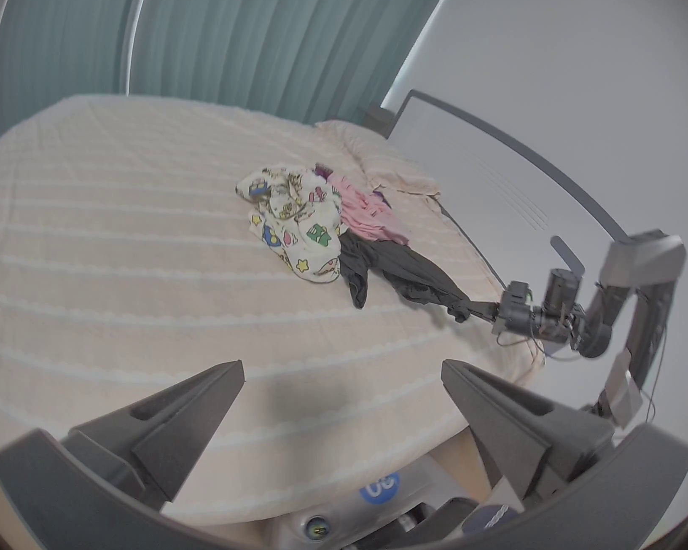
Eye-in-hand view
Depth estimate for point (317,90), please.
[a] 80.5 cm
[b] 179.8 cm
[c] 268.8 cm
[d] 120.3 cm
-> [d]
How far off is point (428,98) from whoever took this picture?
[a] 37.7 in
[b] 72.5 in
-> [a]
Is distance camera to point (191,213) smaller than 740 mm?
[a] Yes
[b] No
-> [a]
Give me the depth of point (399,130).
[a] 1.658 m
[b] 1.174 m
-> [b]
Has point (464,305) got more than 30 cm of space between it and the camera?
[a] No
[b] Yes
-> [b]
